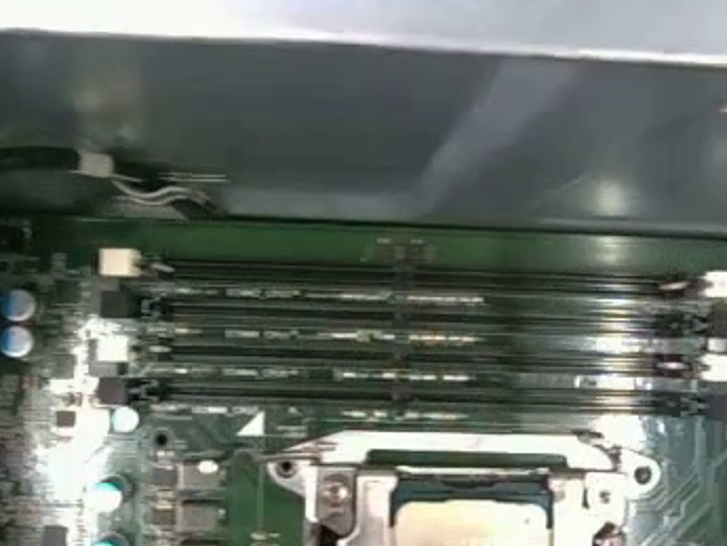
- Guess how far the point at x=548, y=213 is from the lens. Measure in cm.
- 20.0 cm
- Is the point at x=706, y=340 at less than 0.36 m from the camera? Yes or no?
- yes
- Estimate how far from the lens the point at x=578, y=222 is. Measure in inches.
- 8.2 in
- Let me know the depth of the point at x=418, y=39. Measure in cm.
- 7.1 cm
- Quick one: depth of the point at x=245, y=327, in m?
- 0.215 m
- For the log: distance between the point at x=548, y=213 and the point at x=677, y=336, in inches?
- 2.1 in
